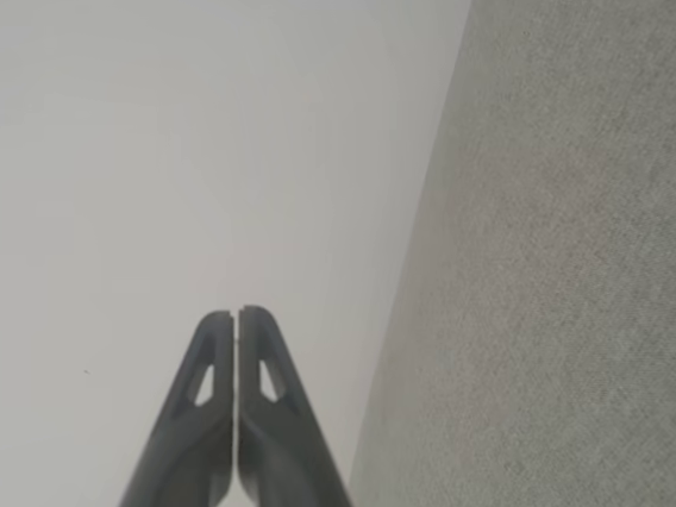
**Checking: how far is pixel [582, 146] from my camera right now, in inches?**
9.8

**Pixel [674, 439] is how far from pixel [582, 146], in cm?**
10.9

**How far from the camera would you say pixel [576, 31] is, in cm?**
25.3

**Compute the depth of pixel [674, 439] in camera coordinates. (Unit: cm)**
20.4

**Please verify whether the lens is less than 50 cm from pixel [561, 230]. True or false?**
true

